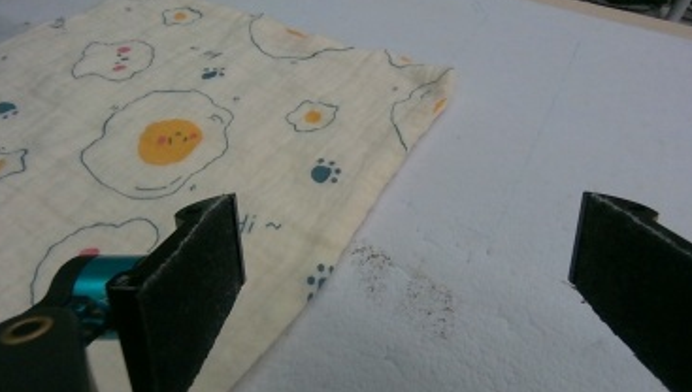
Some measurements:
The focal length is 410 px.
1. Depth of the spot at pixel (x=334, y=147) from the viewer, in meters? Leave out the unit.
0.220
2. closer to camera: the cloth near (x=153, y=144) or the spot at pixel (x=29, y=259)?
spot at pixel (x=29, y=259)
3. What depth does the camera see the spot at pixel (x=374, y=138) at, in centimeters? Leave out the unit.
22.5
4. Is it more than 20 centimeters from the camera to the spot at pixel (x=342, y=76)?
Yes.
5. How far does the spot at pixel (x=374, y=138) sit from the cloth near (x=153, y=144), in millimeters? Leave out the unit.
119
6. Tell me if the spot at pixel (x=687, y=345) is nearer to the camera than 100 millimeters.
Yes.
